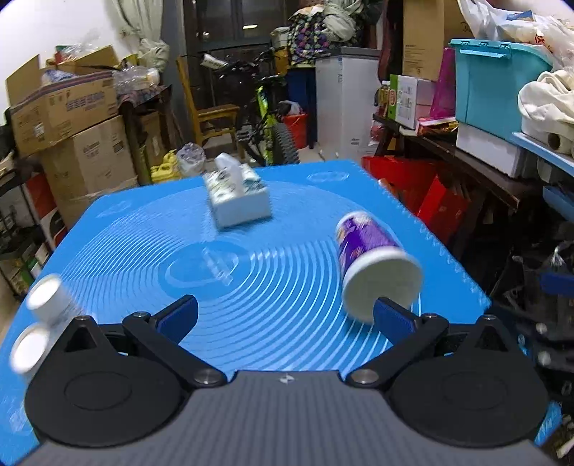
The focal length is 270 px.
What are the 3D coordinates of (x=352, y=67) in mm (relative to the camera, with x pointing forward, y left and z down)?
(1214, -353, -896)

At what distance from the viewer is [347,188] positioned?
51.1 cm

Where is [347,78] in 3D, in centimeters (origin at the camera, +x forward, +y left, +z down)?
(125.4, -32.4, -84.6)

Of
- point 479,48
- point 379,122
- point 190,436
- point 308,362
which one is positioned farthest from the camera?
point 379,122

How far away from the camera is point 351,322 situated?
0.849 feet

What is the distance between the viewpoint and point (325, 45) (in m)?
1.67

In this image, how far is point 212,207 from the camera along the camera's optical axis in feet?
1.37

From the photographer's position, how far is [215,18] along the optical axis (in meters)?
2.23

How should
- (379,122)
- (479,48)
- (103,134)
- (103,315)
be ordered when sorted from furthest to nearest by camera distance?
(379,122)
(103,134)
(479,48)
(103,315)

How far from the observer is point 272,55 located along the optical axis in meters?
1.32

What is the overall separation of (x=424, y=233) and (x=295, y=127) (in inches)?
74.90

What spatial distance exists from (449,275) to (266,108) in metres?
1.10

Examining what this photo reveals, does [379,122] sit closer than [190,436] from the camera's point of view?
No

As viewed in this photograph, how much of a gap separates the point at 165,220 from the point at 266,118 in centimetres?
87.7

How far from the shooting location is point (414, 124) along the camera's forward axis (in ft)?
2.92

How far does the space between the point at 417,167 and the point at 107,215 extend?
1.08 m

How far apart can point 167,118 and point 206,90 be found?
116.0cm

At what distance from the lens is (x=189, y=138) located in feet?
6.48

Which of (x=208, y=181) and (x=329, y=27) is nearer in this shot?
(x=208, y=181)

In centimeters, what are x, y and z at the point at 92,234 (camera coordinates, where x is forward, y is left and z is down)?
(43.1, 38.9, 0.2)

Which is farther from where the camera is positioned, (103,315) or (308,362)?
(103,315)

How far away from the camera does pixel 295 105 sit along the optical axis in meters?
2.07

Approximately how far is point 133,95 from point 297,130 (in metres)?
1.36
